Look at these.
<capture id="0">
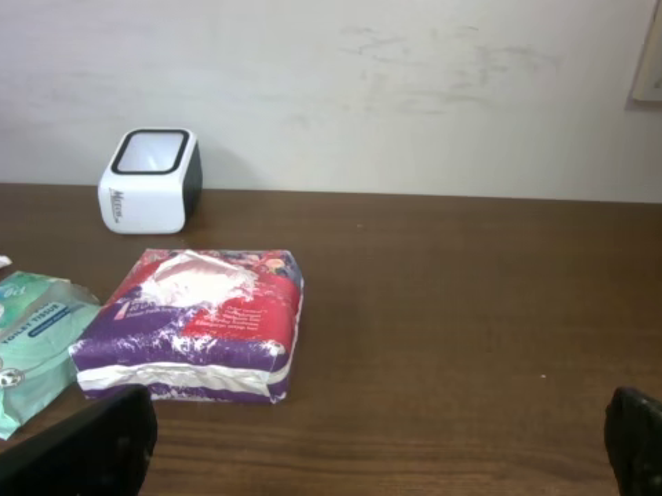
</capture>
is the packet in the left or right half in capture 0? left
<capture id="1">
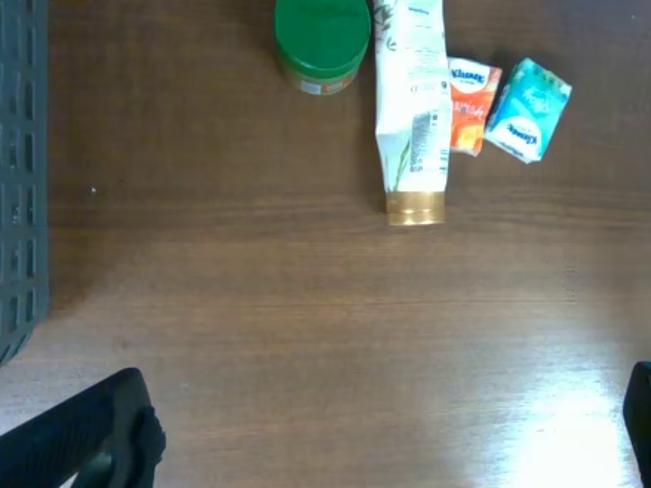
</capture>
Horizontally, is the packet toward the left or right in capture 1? right
